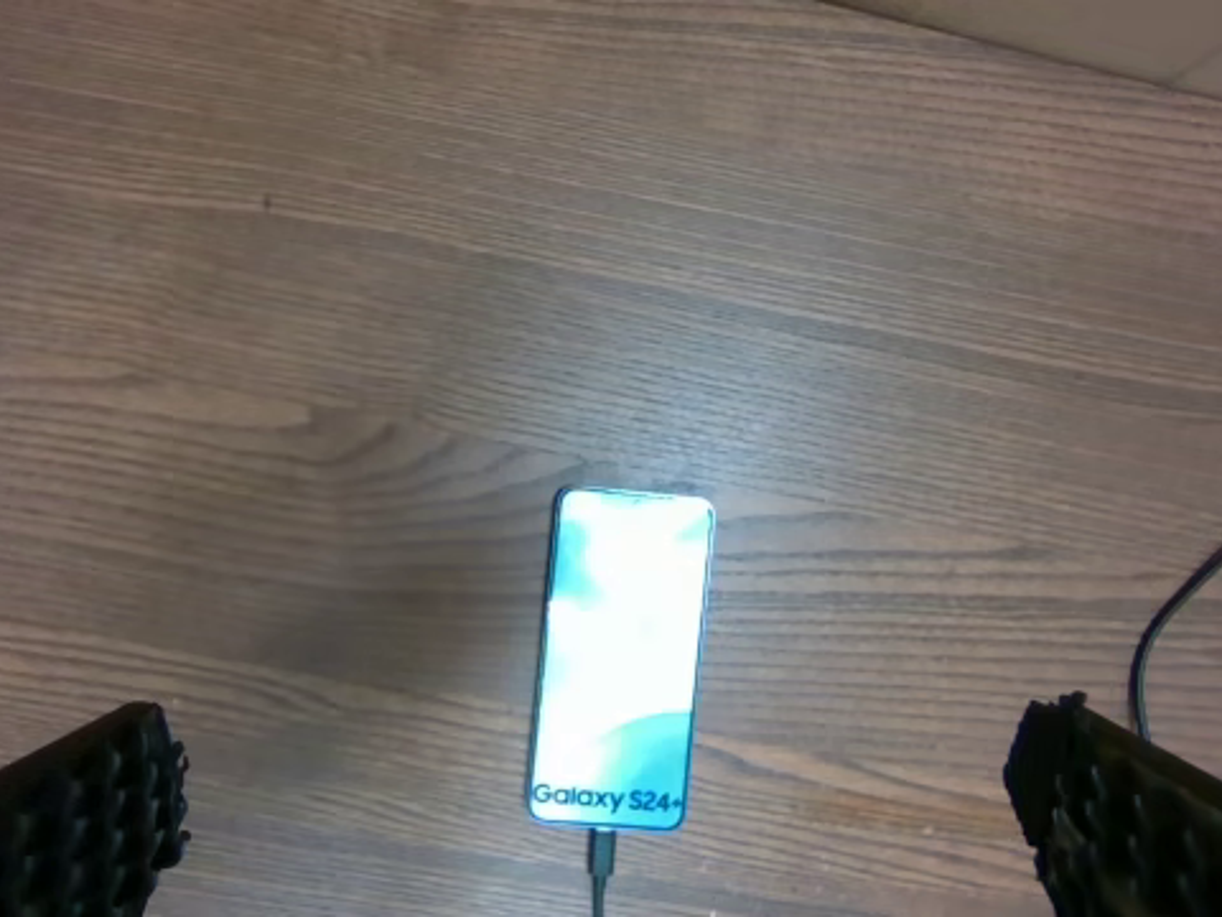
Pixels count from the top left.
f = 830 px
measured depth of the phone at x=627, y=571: 39.2 cm
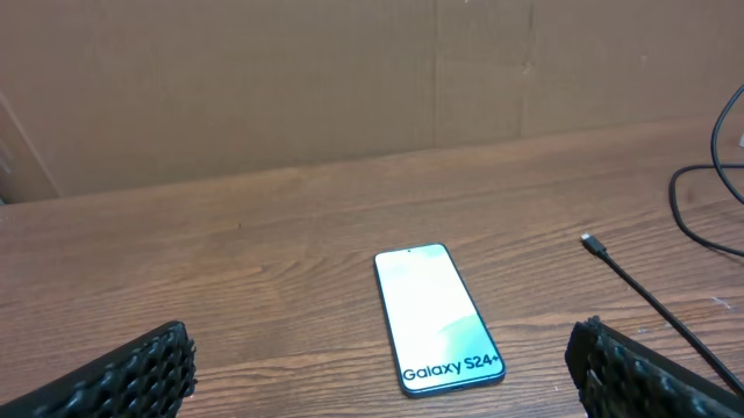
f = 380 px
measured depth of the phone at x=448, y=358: 27.5 cm
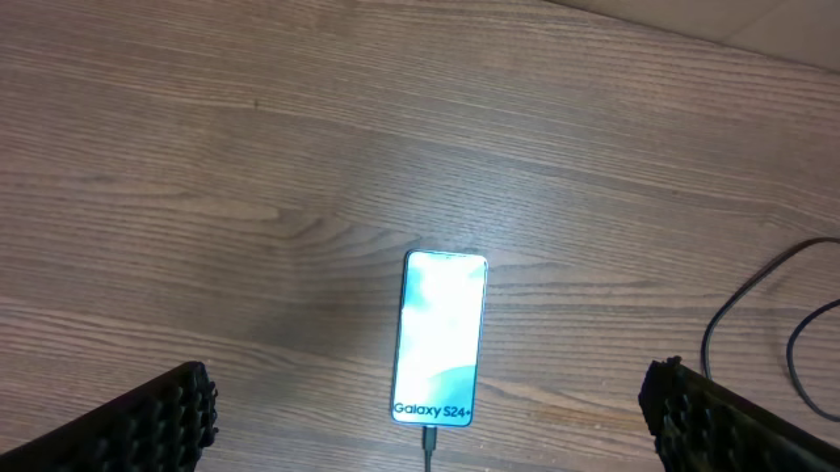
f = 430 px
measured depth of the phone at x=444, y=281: 39.2 cm
